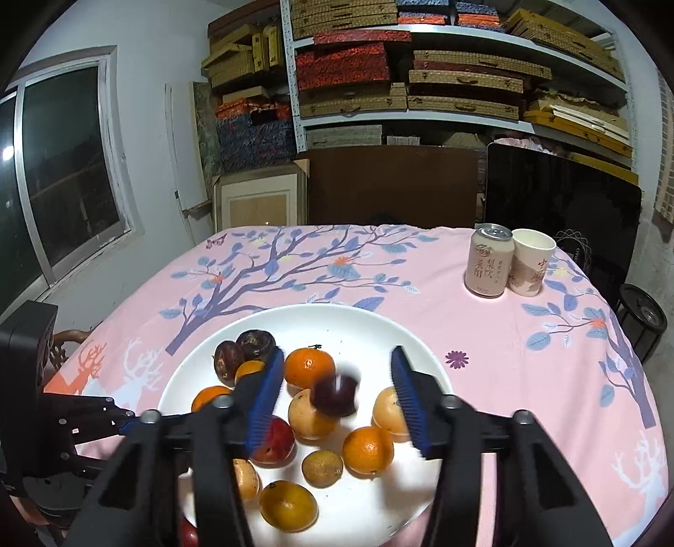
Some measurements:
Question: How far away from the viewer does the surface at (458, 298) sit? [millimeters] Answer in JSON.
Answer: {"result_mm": 331}

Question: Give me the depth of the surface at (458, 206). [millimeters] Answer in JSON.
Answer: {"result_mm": 1079}

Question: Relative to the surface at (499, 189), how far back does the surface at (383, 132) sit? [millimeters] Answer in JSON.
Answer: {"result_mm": 191}

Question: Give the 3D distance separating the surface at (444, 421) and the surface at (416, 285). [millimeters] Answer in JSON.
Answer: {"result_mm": 306}

